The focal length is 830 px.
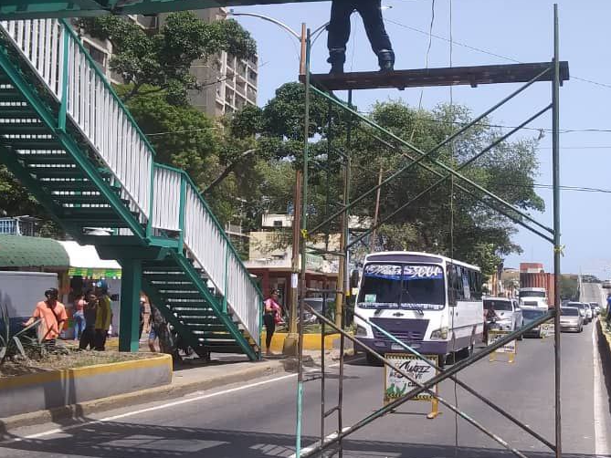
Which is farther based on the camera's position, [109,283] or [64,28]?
[109,283]

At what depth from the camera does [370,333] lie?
21.9m

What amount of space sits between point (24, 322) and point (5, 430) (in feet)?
34.5

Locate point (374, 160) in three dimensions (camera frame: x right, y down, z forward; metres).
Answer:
(3.15, -3.12, 37.71)

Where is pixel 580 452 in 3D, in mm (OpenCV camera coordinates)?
(3335, 2714, 9925)

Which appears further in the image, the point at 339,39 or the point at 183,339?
the point at 183,339

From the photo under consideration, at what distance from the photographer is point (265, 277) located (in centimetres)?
5061

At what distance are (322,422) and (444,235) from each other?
30.1m

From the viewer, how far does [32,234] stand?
3523 centimetres

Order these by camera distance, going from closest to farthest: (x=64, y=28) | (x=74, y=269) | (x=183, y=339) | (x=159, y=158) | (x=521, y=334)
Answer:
(x=521, y=334)
(x=64, y=28)
(x=183, y=339)
(x=74, y=269)
(x=159, y=158)

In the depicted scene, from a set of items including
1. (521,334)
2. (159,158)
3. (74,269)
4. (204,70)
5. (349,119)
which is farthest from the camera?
(204,70)

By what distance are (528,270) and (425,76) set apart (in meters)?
66.3

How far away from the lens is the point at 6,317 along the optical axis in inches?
532

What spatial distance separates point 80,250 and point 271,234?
22.9 metres

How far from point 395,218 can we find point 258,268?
11238mm

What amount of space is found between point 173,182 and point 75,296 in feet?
34.3

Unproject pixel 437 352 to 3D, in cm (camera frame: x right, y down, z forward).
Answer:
(335, 316, 2110)

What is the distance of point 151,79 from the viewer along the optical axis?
3346 centimetres

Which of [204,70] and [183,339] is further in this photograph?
[204,70]

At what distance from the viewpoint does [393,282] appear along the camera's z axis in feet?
74.1

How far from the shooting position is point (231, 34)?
109 ft

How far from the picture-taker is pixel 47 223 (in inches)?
1466

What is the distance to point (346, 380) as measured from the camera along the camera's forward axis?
18.4 m
